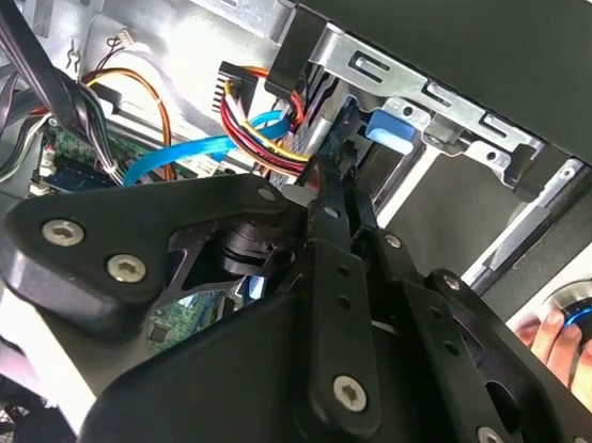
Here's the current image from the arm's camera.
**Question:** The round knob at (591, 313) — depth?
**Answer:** 37.3 centimeters

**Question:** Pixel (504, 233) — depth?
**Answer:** 15.8 centimeters

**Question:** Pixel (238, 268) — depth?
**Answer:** 10.9 centimeters

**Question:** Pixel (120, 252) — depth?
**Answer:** 7.3 centimeters

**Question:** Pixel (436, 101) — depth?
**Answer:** 12.9 centimeters

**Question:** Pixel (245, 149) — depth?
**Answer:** 16.1 centimeters

